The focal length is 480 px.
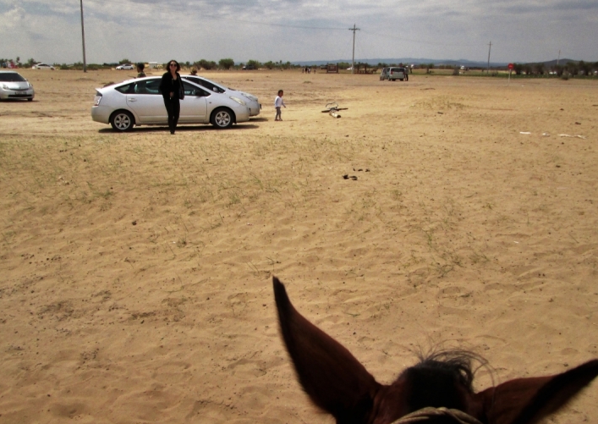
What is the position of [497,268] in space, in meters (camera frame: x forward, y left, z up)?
(5.28, -2.18, -0.62)

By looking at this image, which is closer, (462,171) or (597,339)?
(597,339)

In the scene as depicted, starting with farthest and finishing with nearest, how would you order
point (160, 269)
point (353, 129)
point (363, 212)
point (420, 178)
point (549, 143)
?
1. point (353, 129)
2. point (549, 143)
3. point (420, 178)
4. point (363, 212)
5. point (160, 269)

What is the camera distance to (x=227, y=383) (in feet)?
12.0

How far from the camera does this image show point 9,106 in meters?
22.7

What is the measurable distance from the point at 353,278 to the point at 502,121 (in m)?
11.4

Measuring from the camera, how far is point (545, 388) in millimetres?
1164

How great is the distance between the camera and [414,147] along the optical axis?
10.6 m

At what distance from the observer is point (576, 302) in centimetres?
462

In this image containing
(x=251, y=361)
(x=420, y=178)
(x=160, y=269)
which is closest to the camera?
(x=251, y=361)

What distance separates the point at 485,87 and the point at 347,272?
33663mm

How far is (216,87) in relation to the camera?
15.1m

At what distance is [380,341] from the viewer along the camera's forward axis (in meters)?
4.14

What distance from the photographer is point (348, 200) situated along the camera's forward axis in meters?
7.07

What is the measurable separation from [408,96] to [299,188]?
63.3 ft

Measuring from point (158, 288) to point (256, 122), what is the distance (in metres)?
12.0

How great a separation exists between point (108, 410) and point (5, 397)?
32.2 inches

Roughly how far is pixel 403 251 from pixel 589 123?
38.3 feet

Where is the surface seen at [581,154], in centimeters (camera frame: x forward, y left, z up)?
(1038, -607, 124)

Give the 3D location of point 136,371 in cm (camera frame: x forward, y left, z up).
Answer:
(381, 128, -126)

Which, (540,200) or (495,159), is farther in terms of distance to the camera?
(495,159)

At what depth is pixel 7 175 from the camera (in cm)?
804

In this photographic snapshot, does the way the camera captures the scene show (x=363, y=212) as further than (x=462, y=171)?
No
